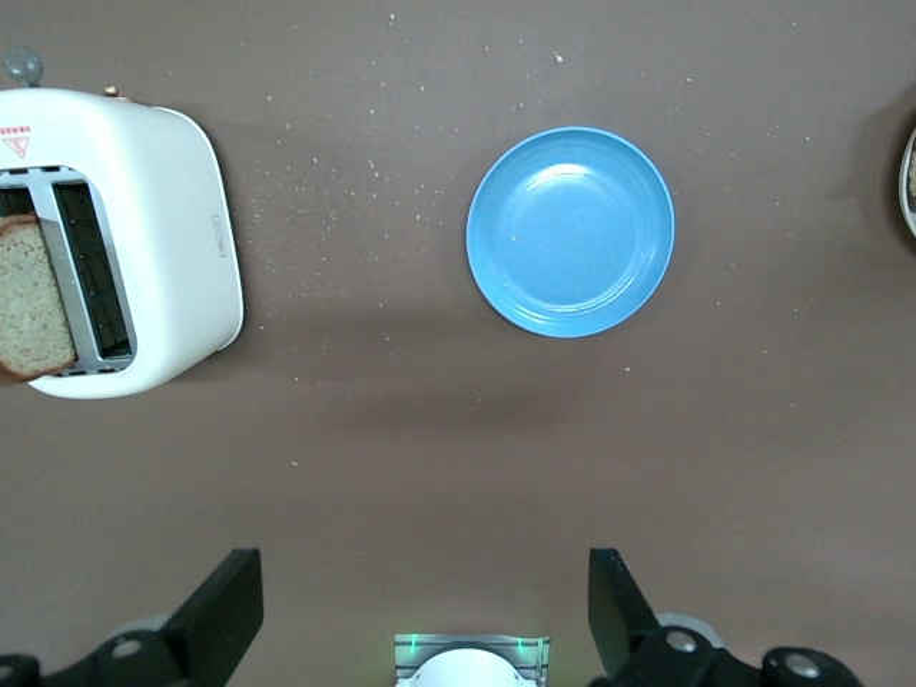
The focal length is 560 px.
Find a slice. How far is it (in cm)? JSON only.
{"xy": [36, 342], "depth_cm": 37.9}
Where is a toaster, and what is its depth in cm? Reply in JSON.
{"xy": [119, 179], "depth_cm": 37.9}
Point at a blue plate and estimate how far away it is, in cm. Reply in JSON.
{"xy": [570, 221], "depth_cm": 54.0}
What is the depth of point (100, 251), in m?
0.423
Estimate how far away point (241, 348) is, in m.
0.582
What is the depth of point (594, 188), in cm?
53.0
